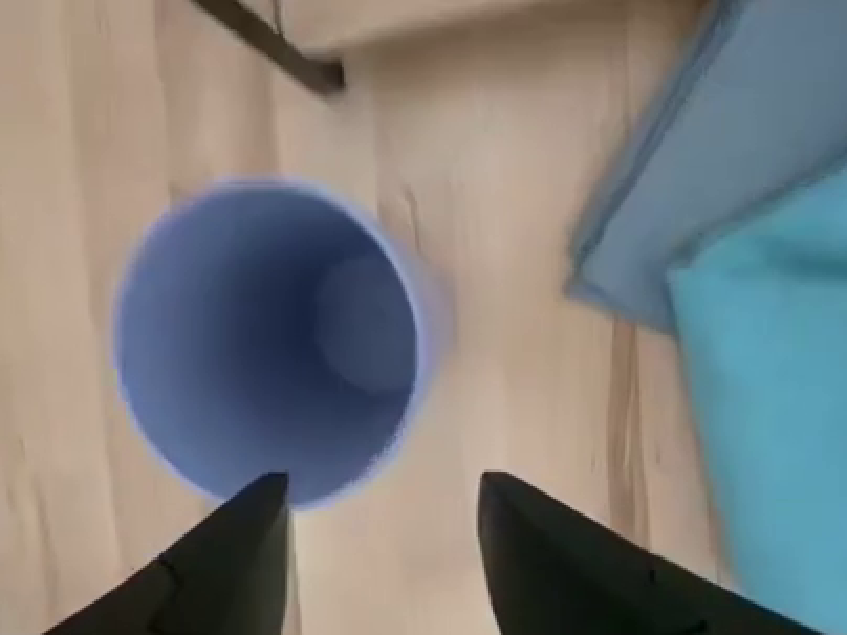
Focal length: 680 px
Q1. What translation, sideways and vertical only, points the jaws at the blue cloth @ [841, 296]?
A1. Right: 14.7cm, up: 0.7cm.

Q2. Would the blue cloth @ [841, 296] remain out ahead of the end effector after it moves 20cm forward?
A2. Nope.

